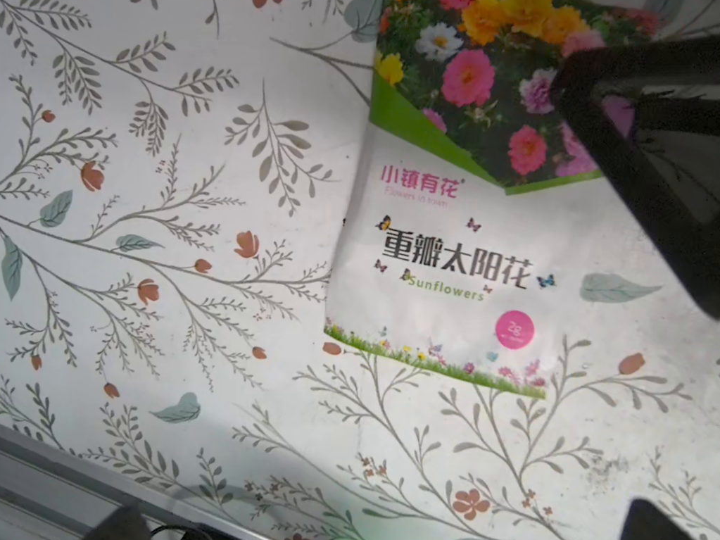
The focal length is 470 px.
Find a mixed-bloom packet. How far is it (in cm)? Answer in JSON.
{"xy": [462, 279], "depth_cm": 20.7}
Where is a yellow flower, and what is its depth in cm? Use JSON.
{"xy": [528, 3], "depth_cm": 17.9}
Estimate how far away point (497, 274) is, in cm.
20.3
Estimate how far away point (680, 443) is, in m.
0.207
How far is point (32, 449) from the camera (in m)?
0.261
